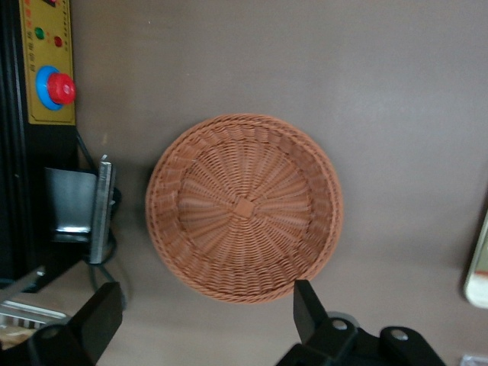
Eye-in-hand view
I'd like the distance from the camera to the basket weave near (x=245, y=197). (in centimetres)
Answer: ~47.3 cm
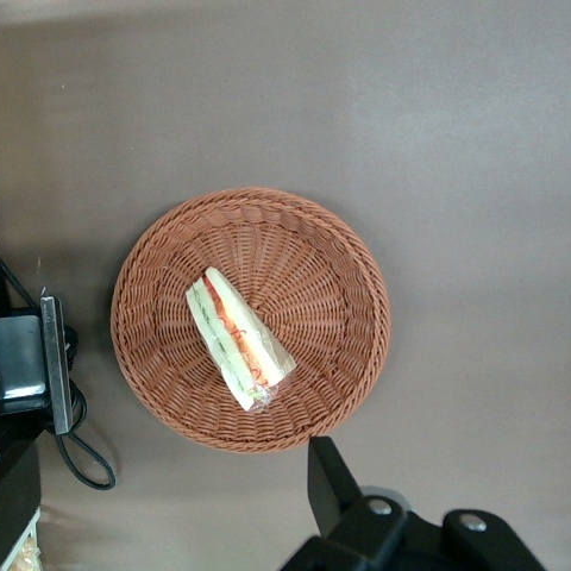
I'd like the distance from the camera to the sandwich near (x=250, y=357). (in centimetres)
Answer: ~43.4 cm
